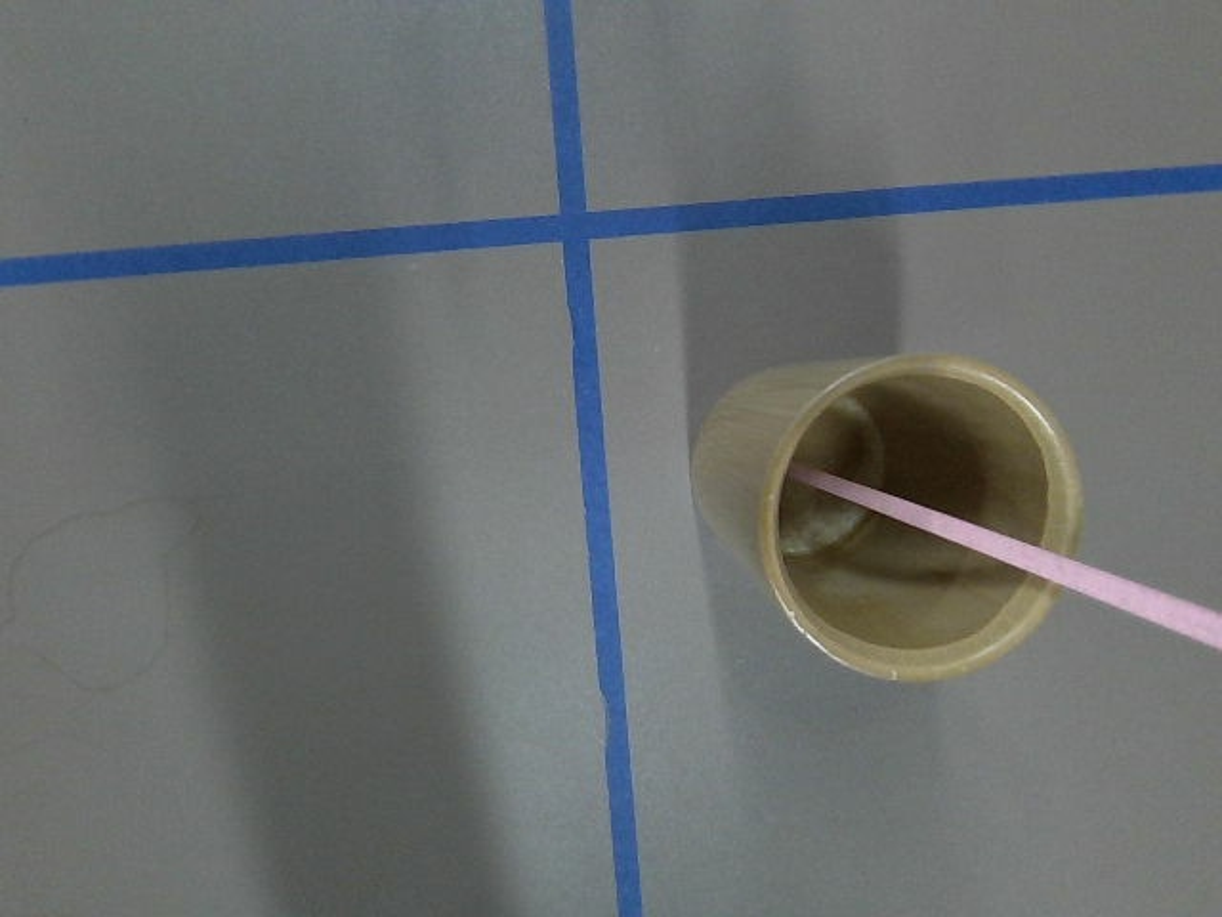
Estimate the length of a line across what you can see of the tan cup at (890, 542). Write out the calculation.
Real span ≈ 7.8 cm
Opposite edges: (877, 359), (901, 679)
Span in pixels = √((901 − 877)² + (679 − 359)²) = 321 px
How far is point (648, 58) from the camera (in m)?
0.322
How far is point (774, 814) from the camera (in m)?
0.358
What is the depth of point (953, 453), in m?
0.273
